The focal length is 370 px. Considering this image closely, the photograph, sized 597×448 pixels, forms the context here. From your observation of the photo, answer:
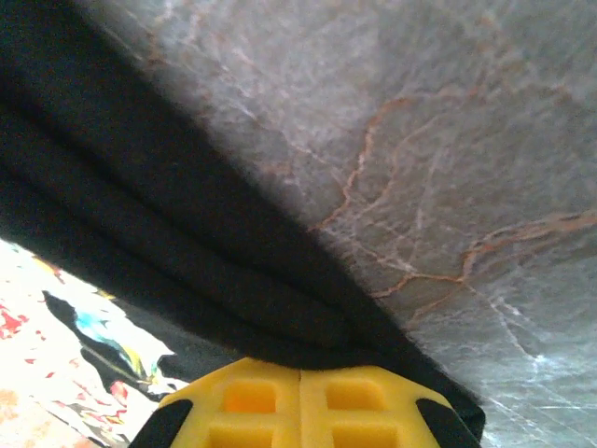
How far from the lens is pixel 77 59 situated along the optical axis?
0.06 m

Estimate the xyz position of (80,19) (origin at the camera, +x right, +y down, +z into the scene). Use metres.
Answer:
(-0.037, -0.034, 0.060)

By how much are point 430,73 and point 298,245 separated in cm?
4.1

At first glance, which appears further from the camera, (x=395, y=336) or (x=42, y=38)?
(x=395, y=336)

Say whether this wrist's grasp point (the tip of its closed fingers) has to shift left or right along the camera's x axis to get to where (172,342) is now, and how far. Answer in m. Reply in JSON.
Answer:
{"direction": "left", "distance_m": 0.040}

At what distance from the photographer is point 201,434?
5.5 centimetres

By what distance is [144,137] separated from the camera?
0.07 meters

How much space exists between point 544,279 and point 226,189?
57 mm

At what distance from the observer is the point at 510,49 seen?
0.131ft

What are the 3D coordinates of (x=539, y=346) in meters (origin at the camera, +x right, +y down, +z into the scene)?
(0.043, 0.023, 0.066)

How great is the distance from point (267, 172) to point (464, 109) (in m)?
0.03

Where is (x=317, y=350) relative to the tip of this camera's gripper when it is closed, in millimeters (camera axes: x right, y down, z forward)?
(3, -8, -16)

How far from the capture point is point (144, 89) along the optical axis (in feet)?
0.21

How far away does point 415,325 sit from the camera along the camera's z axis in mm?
76

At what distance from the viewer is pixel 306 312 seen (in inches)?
2.99

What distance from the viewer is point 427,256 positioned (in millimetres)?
63

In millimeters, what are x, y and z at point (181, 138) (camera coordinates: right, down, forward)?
(-23, -15, 68)

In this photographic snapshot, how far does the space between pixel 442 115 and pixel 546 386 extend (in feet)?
0.20

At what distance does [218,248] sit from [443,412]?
2.03 inches

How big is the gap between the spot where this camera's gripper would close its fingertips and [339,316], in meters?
0.02

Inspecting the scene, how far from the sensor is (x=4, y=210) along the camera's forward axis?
6.5cm
